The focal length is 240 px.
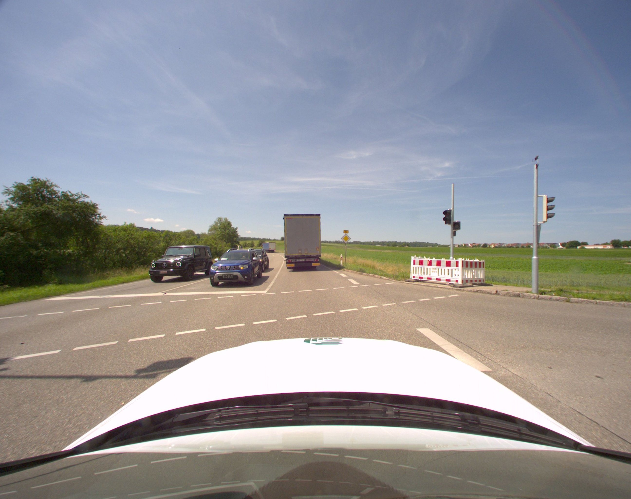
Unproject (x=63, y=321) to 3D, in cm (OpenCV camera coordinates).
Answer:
(-592, 166, 544)

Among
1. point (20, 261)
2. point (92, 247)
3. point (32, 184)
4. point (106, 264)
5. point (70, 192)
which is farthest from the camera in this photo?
point (106, 264)

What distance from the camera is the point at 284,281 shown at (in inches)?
460

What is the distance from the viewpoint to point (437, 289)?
29.6 feet

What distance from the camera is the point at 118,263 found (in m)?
23.9

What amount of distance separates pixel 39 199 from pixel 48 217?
1.88m

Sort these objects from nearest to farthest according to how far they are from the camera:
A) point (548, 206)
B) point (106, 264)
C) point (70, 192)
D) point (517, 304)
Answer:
1. point (517, 304)
2. point (548, 206)
3. point (70, 192)
4. point (106, 264)

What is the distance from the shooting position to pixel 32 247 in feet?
57.1

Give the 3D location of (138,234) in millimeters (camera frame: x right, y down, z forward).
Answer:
(-19234, -1473, 25023)

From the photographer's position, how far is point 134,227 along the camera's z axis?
26.5m

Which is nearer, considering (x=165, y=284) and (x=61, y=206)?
(x=165, y=284)

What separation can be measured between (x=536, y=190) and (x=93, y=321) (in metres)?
13.1

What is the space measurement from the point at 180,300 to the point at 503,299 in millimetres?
10037

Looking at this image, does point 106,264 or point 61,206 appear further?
point 106,264

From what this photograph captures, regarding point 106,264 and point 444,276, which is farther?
point 106,264

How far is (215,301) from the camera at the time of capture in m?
7.31

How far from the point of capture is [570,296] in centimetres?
724

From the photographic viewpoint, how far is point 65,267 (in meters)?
17.8

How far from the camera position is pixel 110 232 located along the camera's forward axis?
78.2 ft

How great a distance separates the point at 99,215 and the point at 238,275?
744 inches

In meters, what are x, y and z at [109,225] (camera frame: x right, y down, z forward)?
(-23.02, -2.46, 25.85)

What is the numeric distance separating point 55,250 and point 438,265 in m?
25.5

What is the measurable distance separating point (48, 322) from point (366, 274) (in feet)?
38.9
